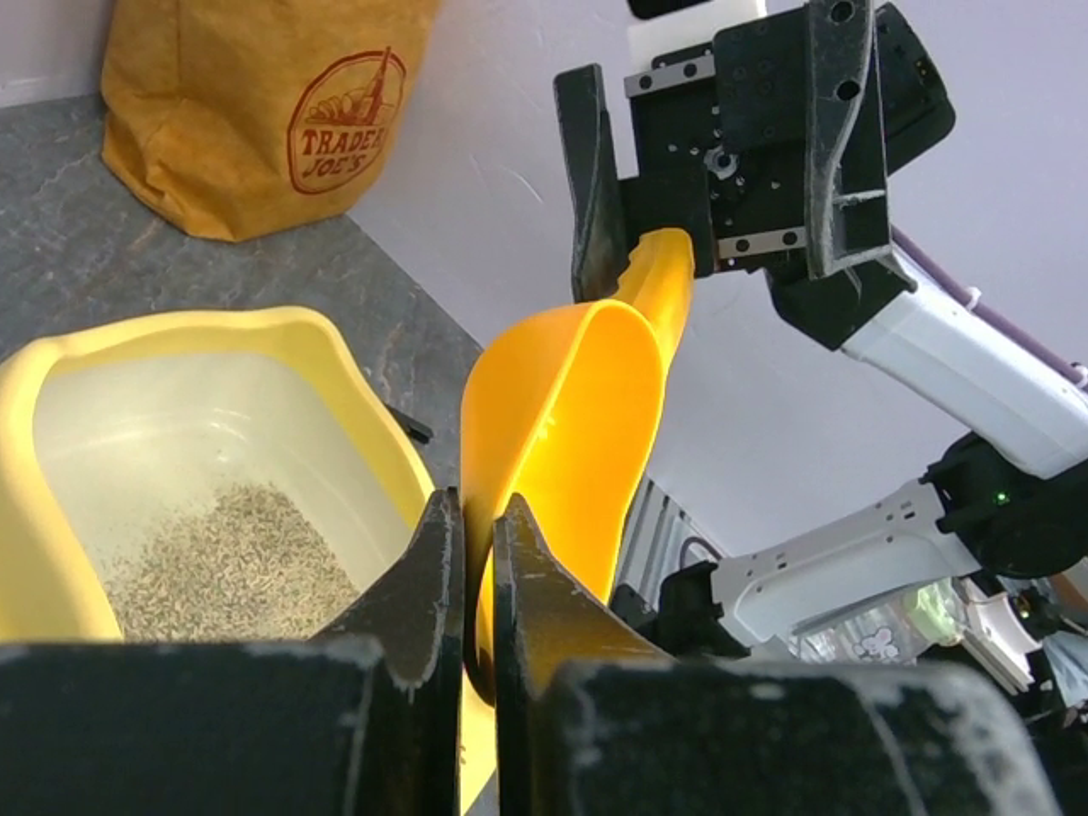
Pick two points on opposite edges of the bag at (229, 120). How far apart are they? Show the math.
Physical size: about 27.4 cm
Edge pixels: (107, 120), (398, 120)
Size in pixels = 398 - 107 = 291 px
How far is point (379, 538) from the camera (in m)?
0.587
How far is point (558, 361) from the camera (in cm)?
16.2
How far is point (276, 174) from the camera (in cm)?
68.3
